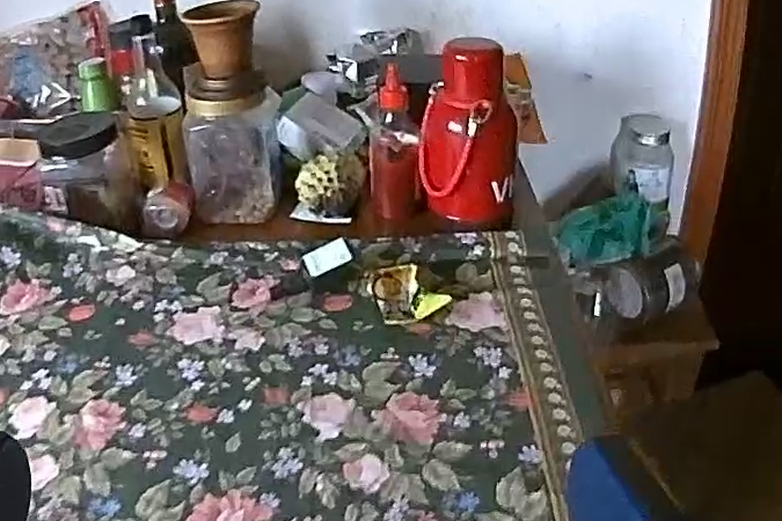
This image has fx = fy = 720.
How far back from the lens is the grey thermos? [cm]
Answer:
not found
Where in the image can you see the red thermos?
Answer:
(468, 149)
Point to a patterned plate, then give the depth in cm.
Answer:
not visible
